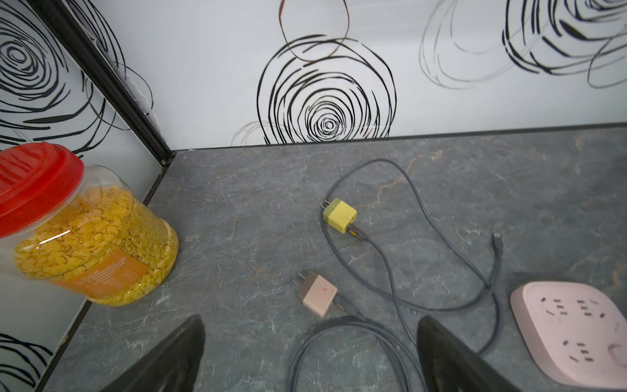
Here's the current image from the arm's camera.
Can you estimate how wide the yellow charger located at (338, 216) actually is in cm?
4.9

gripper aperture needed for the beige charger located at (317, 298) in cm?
4.6

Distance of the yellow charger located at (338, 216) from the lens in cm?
36.5

